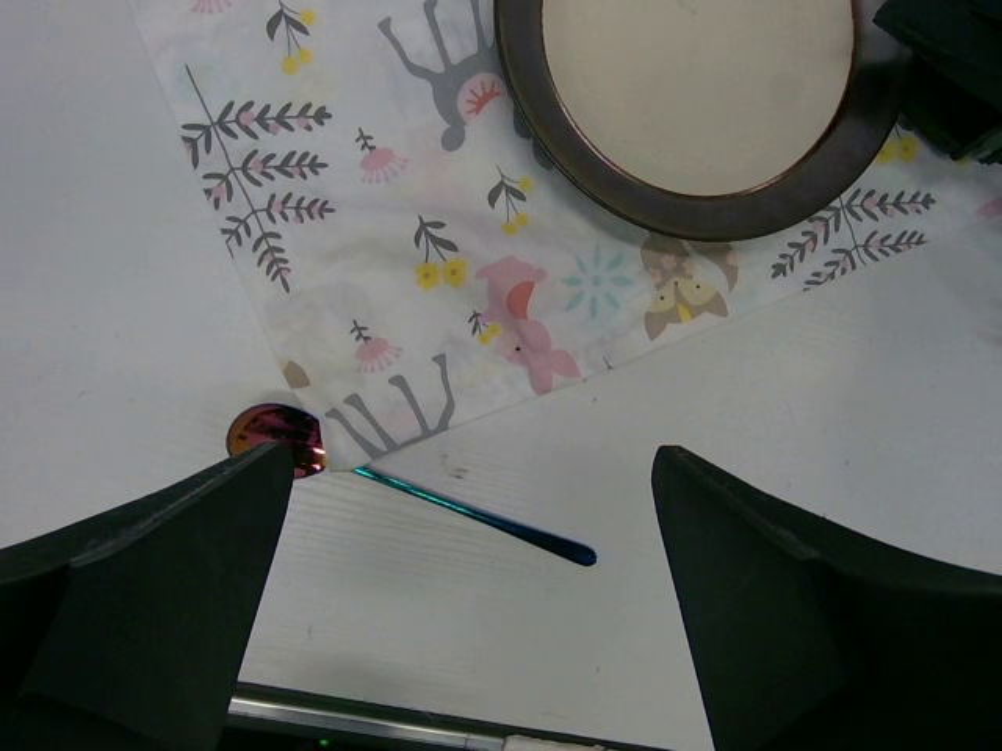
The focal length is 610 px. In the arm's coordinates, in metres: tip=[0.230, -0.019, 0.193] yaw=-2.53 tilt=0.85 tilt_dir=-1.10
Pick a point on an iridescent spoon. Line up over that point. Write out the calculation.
Iridescent spoon: at (266, 423)
Going straight down, the gripper lands at: (432, 401)
Error right in the image ≈ -0.082 m
Error up in the image ≈ -0.009 m
Image right, in the arm's axes = (cos(yaw), sin(yaw)) = (cos(-2.53), sin(-2.53)) = (-0.819, -0.574)
Image up, in the arm's axes = (-sin(yaw), cos(yaw)) = (0.574, -0.819)
Move = error right × image right + error up × image up = -0.082 × (-0.819, -0.574) + (-0.009) × (0.574, -0.819) = (0.062, 0.054) m
New position = tip + move = (0.230, -0.019) + (0.062, 0.054) = (0.292, 0.035) m
Length of the move = √(0.062² + 0.054²) = 0.082 m
Already lined up (within 0.02 m)? 0.082 ≥ 0.02, so no
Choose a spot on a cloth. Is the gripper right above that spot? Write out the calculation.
Cloth: at (436, 282)
Going straight down, the gripper lands at: (432, 401)
Error right in the image ≈ 0.002 m
Error up in the image ≈ 0.063 m
Image right, in the arm's axes = (cos(yaw), sin(yaw)) = (cos(-2.53), sin(-2.53)) = (-0.819, -0.574)
Image up, in the arm's axes = (-sin(yaw), cos(yaw)) = (0.574, -0.819)
Move = error right × image right + error up × image up = 0.002 × (-0.819, -0.574) + 0.063 × (0.574, -0.819) = (0.035, -0.053) m
New position = tip + move = (0.230, -0.019) + (0.035, -0.053) = (0.265, -0.072) m
Length of the move = √(0.035² + (-0.053)²) = 0.064 m
Lined up (within 0.02 m)? 0.064 ≥ 0.02, so no
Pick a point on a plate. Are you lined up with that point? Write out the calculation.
Plate: at (854, 132)
Going straight down, the gripper lands at: (432, 401)
Error right in the image ≈ 0.221 m
Error up in the image ≈ 0.145 m
Image right, in the arm's axes = (cos(yaw), sin(yaw)) = (cos(-2.53), sin(-2.53)) = (-0.819, -0.574)
Image up, in the arm's axes = (-sin(yaw), cos(yaw)) = (0.574, -0.819)
Move = error right × image right + error up × image up = 0.221 × (-0.819, -0.574) + 0.145 × (0.574, -0.819) = (-0.098, -0.246) m
New position = tip + move = (0.230, -0.019) + (-0.098, -0.246) = (0.132, -0.265) m
Length of the move = √((-0.098)² + (-0.246)²) = 0.265 m
Lined up (within 0.02 m)? 0.265 ≥ 0.02, so no
